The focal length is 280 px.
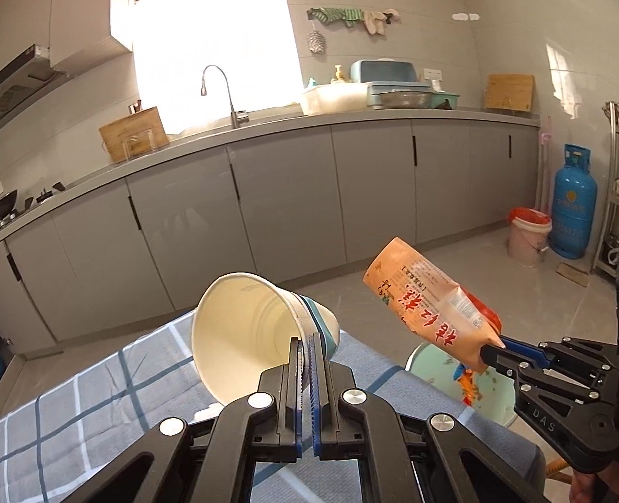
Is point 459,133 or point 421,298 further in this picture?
point 459,133

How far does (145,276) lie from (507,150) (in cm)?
211.1

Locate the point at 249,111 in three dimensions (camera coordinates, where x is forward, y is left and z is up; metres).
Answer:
(1.463, 0.335, 0.802)

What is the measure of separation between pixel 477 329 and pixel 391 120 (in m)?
1.161

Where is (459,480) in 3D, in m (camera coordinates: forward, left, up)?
(0.041, -0.034, -0.049)

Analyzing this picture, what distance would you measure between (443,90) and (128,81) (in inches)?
82.36

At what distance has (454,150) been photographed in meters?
1.286

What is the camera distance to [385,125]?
1142 millimetres

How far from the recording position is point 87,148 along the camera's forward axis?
122.5cm

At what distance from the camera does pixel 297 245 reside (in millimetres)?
1258

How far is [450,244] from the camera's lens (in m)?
1.524

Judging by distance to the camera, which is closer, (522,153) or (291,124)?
(291,124)

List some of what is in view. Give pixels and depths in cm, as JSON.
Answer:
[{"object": "paper cup", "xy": [254, 334], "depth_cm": 16.0}, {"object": "table", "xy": [74, 413], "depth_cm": 25.4}]

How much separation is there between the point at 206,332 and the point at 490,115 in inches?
69.46

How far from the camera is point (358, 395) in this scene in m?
0.076

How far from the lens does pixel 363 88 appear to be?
1.089 m

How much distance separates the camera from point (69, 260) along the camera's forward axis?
94.8 centimetres

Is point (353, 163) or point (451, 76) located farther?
point (451, 76)
